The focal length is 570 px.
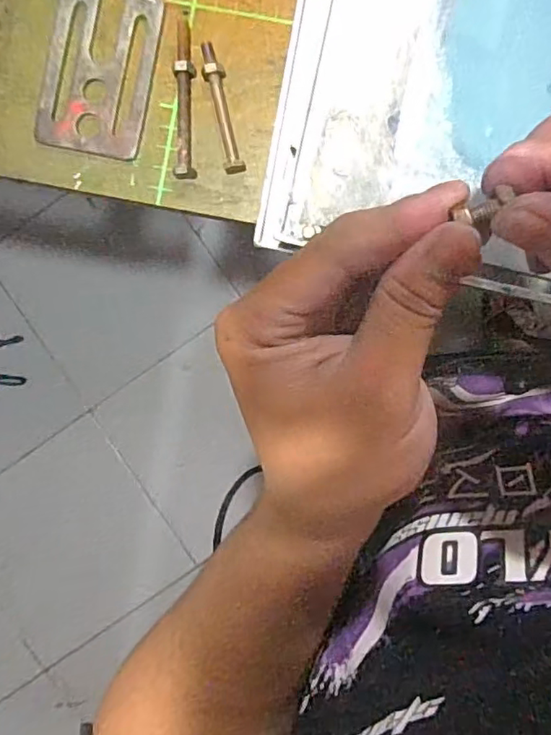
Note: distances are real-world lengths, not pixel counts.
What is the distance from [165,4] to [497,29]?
0.160 meters

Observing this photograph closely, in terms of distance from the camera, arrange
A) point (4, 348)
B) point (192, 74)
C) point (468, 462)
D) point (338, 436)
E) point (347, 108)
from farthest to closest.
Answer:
point (4, 348) → point (192, 74) → point (468, 462) → point (347, 108) → point (338, 436)

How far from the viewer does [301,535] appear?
17.5 centimetres

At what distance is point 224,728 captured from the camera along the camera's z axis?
225mm

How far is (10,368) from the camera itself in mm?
1382

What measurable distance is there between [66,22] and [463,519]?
29.3 cm

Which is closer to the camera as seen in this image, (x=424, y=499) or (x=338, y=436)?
(x=338, y=436)

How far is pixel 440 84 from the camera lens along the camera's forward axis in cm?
23.1

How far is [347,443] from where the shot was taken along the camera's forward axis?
0.496ft

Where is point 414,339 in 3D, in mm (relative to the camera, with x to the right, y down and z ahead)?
(38, -8, 151)

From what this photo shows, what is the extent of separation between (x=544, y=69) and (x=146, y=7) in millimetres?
190

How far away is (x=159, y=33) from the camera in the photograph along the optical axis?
0.277 meters

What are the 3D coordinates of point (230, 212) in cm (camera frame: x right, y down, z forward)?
(-2.1, -7.8, 28.5)

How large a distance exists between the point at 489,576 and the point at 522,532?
0.072 ft

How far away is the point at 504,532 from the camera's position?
21.4 cm

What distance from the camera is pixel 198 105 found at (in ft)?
0.915

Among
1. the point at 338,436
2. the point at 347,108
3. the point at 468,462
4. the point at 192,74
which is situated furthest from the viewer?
the point at 192,74

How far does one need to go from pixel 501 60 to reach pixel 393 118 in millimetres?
60

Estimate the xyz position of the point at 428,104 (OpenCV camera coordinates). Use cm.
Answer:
(6.6, -11.3, 23.3)

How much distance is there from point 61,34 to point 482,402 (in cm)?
29.2

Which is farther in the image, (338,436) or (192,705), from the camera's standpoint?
(192,705)

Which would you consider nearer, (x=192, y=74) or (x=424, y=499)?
(x=424, y=499)

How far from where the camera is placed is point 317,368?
0.522 ft
